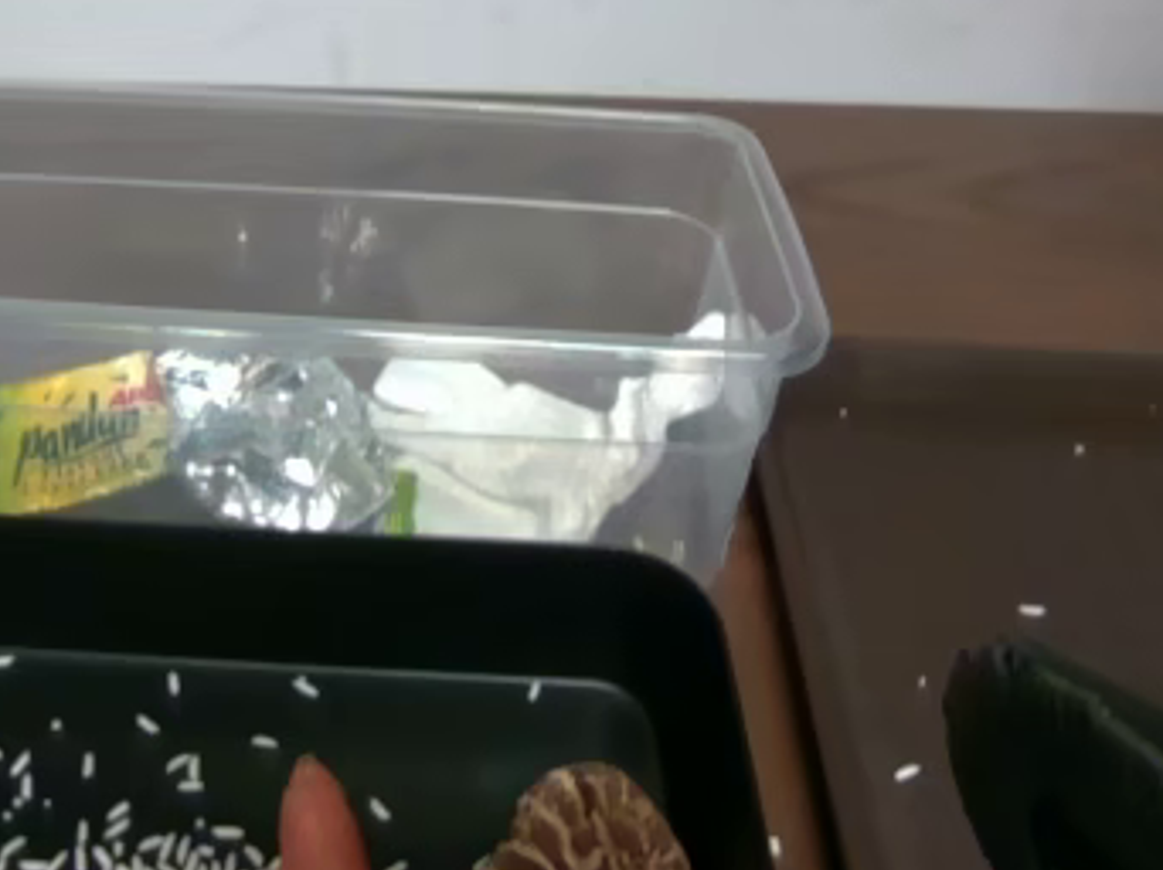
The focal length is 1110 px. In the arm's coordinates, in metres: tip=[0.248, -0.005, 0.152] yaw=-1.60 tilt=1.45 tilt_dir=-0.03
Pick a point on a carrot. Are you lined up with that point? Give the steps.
Carrot: at (324, 847)
Spot straight below the gripper: below the picture
Error right in the picture: about -0.016 m
Error up in the picture: about 0.071 m
Picture right, in the arm's axes = (cos(yaw), sin(yaw)) = (cos(-1.60), sin(-1.60)) = (-0.029, -1.000)
Picture up, in the arm's axes = (-sin(yaw), cos(yaw)) = (1.000, -0.029)
Move = error right * picture right + error up * picture up = -0.016 * (-0.029, -1.000) + 0.071 * (1.000, -0.029) = (0.071, 0.014) m
Goal = tip + move = (0.248, -0.005) + (0.071, 0.014) = (0.319, 0.009) m
Distance to move = sqrt(0.071^2 + 0.014^2) = 0.072 m
Lined up (within 0.02 m)? 0.072 >= 0.02, so no
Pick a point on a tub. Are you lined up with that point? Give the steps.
Tub: at (188, 280)
Spot straight below the gripper: below the picture
Error right in the picture: about -0.083 m
Error up in the picture: about 0.278 m
Picture right, in the arm's axes = (cos(yaw), sin(yaw)) = (cos(-1.60), sin(-1.60)) = (-0.029, -1.000)
Picture up, in the arm's axes = (-sin(yaw), cos(yaw)) = (1.000, -0.029)
Move = error right * picture right + error up * picture up = -0.083 * (-0.029, -1.000) + 0.278 * (1.000, -0.029) = (0.280, 0.075) m
Goal = tip + move = (0.248, -0.005) + (0.280, 0.075) = (0.528, 0.070) m
Distance to move = sqrt(0.280^2 + 0.075^2) = 0.290 m
Lined up (within 0.02 m)? 0.290 >= 0.02, so no
